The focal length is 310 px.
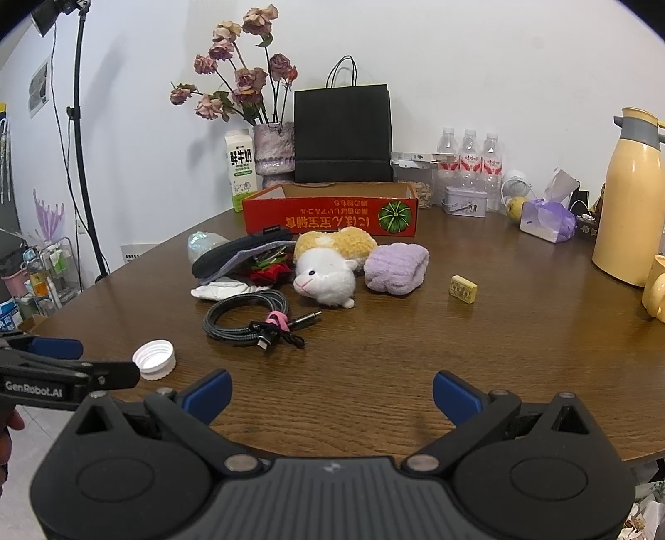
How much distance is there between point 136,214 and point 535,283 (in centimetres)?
143.6

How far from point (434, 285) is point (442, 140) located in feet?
1.96

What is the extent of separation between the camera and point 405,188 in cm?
71.3

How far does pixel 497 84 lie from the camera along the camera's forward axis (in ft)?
2.04

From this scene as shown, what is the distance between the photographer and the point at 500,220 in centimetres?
67.5

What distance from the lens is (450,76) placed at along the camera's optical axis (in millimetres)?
652

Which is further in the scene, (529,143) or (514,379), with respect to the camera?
(529,143)

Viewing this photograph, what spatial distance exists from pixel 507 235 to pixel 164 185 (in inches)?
46.46

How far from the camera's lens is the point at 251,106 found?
2.336 feet

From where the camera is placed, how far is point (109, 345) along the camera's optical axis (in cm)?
27.7

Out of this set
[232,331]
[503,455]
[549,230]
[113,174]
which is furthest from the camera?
[113,174]

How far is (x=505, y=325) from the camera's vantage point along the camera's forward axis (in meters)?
0.29

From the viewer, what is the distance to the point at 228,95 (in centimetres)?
74.2

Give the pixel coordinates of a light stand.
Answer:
[79,145]

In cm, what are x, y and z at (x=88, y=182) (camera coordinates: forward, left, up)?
(111.0, 124.3, 59.5)

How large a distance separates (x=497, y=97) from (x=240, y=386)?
930 mm

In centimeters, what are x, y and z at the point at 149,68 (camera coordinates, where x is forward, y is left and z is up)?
(79.5, 73.3, 91.8)

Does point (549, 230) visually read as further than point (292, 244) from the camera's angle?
Yes
